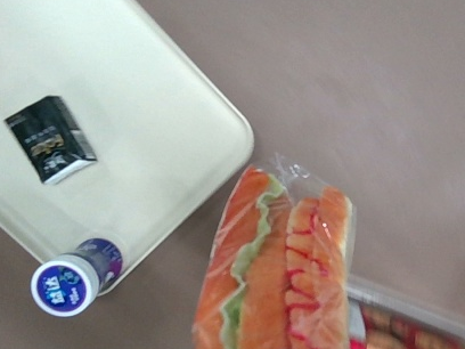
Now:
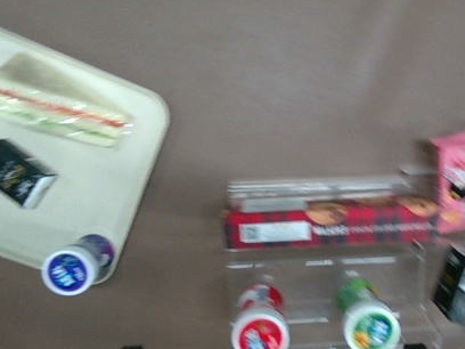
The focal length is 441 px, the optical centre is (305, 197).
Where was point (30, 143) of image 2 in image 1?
[84, 112]
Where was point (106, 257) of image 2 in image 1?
[111, 275]
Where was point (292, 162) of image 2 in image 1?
[360, 257]
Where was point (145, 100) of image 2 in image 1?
[233, 123]
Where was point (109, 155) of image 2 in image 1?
[165, 164]
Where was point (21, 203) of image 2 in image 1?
[43, 177]
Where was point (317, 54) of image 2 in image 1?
[443, 155]
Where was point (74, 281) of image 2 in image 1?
[65, 301]
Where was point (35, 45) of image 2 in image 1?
[140, 8]
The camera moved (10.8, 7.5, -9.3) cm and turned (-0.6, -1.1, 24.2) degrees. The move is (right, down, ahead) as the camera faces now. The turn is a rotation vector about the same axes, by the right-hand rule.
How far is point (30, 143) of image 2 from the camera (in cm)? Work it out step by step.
In image 1: (84, 112)
Lens distortion: small
With the camera's turn undone = (84, 112) rotated by (0.6, 1.1, -24.2) degrees = (78, 204)
Shift in y = 204 - 143 = 61 px
Pixels from centre = 204 - 197 = 7 px
Depth = (focal length × move down - pixels from centre × move ahead) / shift = (441 × 7.5 - 7 × (-9.3)) / 61 = (3307.5 - (-65.1)) / 61 = 3372.6 / 61 = 55.3 cm
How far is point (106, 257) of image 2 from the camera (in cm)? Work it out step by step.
In image 1: (111, 275)
Lens distortion: small
With the camera's turn undone = (111, 275) rotated by (0.6, 1.1, -24.2) degrees = (169, 340)
Shift in y = 340 - 257 = 83 px
Pixels from centre = 340 - 197 = 143 px
Depth = (focal length × move down - pixels from centre × move ahead) / shift = (441 × 7.5 - 143 × (-9.3)) / 83 = (3307.5 - (-1329.9)) / 83 = 4637.4 / 83 = 55.9 cm
